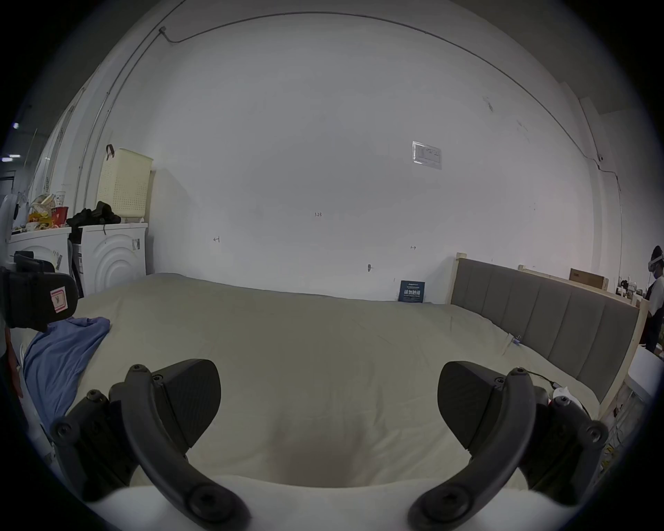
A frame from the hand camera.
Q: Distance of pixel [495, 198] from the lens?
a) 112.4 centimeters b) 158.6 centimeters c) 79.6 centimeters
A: a
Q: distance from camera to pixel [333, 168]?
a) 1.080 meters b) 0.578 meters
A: a
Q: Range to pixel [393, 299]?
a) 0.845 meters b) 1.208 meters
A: b
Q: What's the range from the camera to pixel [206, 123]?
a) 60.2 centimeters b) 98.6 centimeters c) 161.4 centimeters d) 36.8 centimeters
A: b
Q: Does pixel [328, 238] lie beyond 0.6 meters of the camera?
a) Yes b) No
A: a
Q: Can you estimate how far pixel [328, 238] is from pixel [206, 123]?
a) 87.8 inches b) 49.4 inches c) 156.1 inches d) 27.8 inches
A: b
